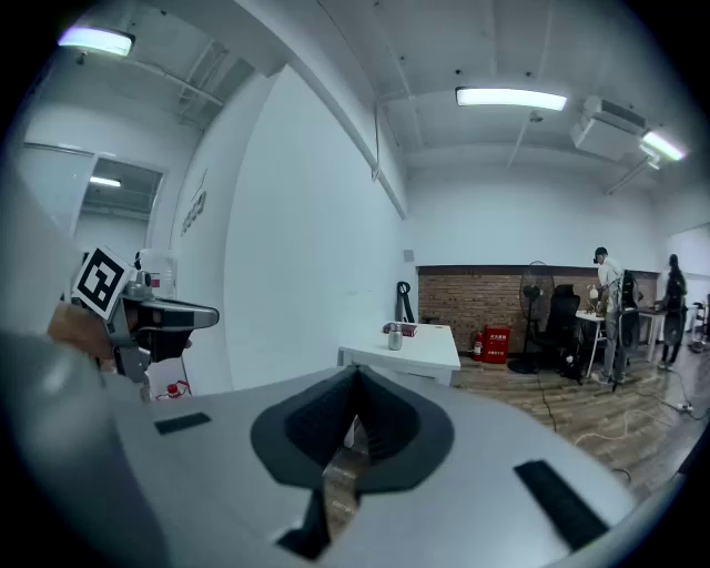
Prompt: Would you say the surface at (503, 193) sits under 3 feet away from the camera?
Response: No

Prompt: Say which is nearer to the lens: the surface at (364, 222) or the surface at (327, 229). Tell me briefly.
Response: the surface at (327, 229)

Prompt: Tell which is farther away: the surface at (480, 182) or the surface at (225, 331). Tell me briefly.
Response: The surface at (480, 182) is further.

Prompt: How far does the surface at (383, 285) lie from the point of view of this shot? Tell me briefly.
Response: The surface at (383, 285) sits about 5.3 feet away.

